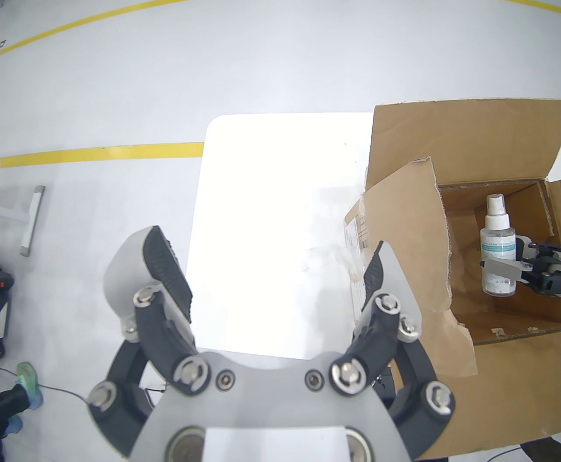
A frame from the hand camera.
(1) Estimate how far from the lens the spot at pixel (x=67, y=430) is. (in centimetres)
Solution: 102.2
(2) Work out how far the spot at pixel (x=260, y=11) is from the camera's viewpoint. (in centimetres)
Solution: 140.7
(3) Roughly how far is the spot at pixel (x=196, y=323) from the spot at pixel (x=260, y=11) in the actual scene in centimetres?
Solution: 203.9
